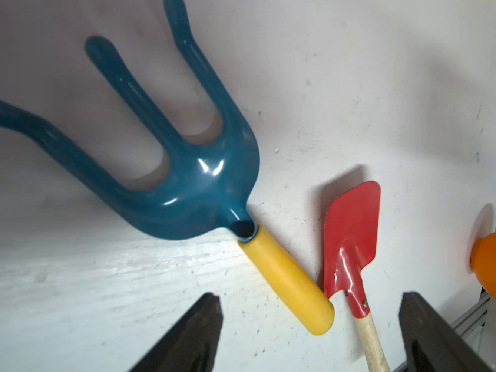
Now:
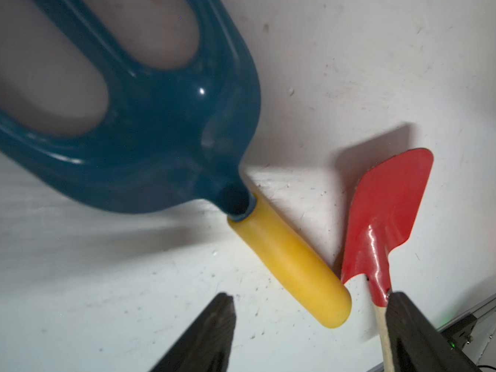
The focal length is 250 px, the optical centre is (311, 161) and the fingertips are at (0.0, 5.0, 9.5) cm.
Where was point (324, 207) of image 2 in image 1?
[305, 233]
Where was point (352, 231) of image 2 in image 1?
[328, 252]
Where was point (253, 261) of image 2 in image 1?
[255, 280]
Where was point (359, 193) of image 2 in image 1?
[330, 219]
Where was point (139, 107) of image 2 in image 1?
[186, 169]
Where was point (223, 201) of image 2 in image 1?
[236, 229]
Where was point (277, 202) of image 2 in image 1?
[271, 230]
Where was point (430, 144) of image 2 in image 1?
[379, 178]
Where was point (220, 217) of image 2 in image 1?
[232, 243]
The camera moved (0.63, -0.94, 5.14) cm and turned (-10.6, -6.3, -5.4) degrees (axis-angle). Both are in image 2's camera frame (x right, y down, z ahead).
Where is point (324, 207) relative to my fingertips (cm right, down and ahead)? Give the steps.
Match in image 1: (305, 233)
Lens distortion: small, but non-square pixels can throw off triangulation
Estimated depth ≈ 14.1 cm
Right of the camera ≈ 0.7 cm
Down from the camera ≈ 2.4 cm
Offset = (right, down, depth) − fingertips = (0.7, 2.4, 14.1) − (0.0, 5.0, 9.5) = (0.7, -2.6, 4.6) cm
If I closed now, would that point be between the fingertips? no
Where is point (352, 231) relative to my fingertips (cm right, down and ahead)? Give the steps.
Match in image 1: (328, 252)
Lens distortion: small, but non-square pixels can throw off triangulation
Estimated depth ≈ 14.8 cm
Right of the camera ≈ 2.4 cm
Down from the camera ≈ 3.9 cm
Offset = (right, down, depth) − fingertips = (2.4, 3.9, 14.8) − (0.0, 5.0, 9.5) = (2.4, -1.1, 5.3) cm
If I closed now, would that point be between the fingertips? no
